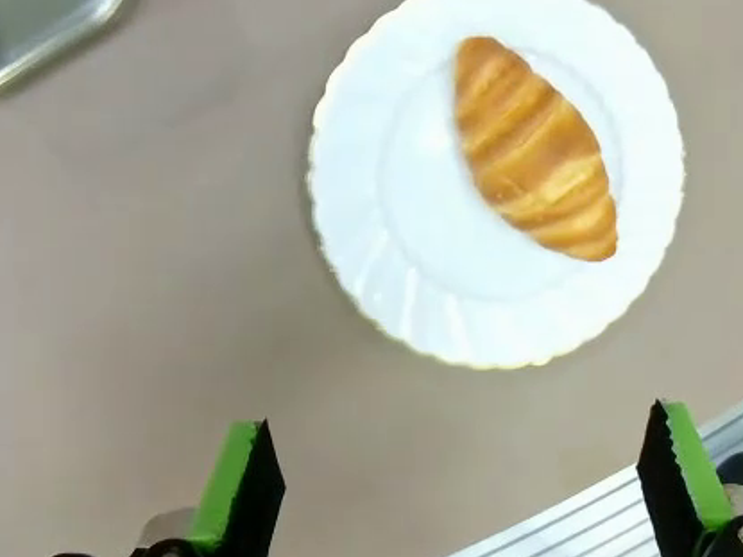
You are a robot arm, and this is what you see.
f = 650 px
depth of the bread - 0.327m
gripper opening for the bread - 0.071m
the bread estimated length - 0.125m
